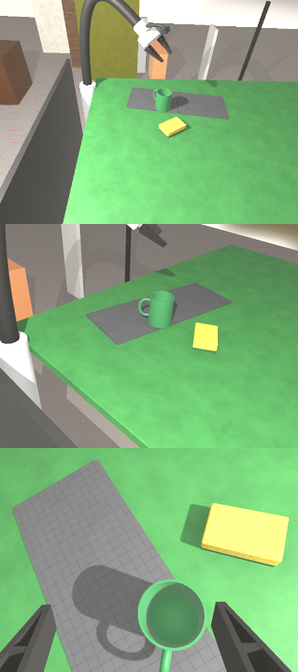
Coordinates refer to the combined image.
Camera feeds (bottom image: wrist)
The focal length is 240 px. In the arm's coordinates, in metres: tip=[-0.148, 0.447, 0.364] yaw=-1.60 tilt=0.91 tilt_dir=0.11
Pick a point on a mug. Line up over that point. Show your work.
Mug: pixel (171, 618)
Where the gripper would land if lowered vertically: (166, 629)
Gap right in the image ≈ 0.009 m
Gap up in the image ≈ 0.014 m
Image right, in the arm's axes = (cos(yaw), sin(yaw)) = (cos(-1.60), sin(-1.60)) = (-0.029, -1.000)
Image up, in the arm's axes = (-sin(yaw), cos(yaw)) = (1.000, -0.029)
Move = gap right · image right + gap up · image up = 0.009 · (-0.029, -1.000) + 0.014 · (1.000, -0.029) = (0.014, -0.009) m
Target = tip + move = (-0.148, 0.447) + (0.014, -0.009) = (-0.134, 0.438) m
Distance to move = √(0.014² + (-0.009)²) = 0.017 m
Lined up before the move (within 0.02 m)? 0.017 < 0.02, so yes
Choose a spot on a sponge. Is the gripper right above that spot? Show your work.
Sponge: pixel (245, 534)
Where the gripper would land if lowered vertically: (166, 629)
Gap right in the image ≈ 0.127 m
Gap up in the image ≈ 0.128 m
Image right, in the arm's axes = (cos(yaw), sin(yaw)) = (cos(-1.60), sin(-1.60)) = (-0.029, -1.000)
Image up, in the arm's axes = (-sin(yaw), cos(yaw)) = (1.000, -0.029)
Move = gap right · image right + gap up · image up = 0.127 · (-0.029, -1.000) + 0.128 · (1.000, -0.029) = (0.124, -0.131) m
Target = tip + move = (-0.148, 0.447) + (0.124, -0.131) = (-0.024, 0.316) m
Distance to move = √(0.124² + (-0.131)²) = 0.180 m
Lined up (within 0.02 m)? 0.180 ≥ 0.02, so no
